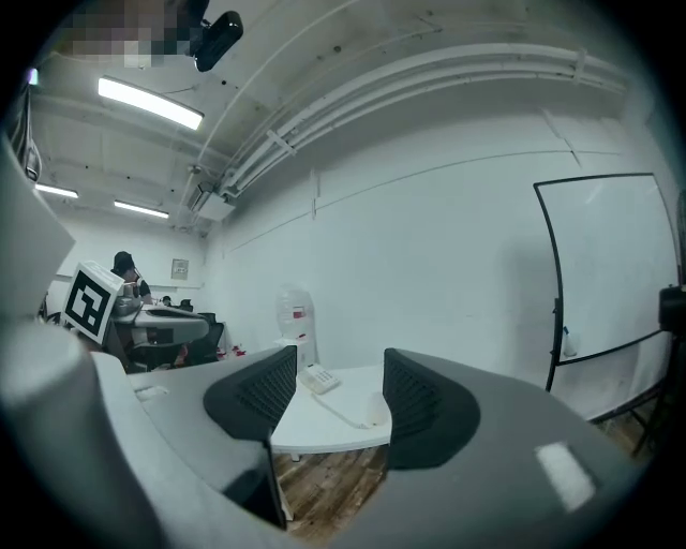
- camera to the surface at x=323, y=243 distance pls
- 1.5 metres
- Compute the depth of the surface at x=319, y=367 in camera coordinates.
- 0.9 metres
- What's the distance from my viewpoint to the surface at x=340, y=336?
- 1.3 metres
- Say the depth of the surface at x=334, y=323.
- 1.4 metres
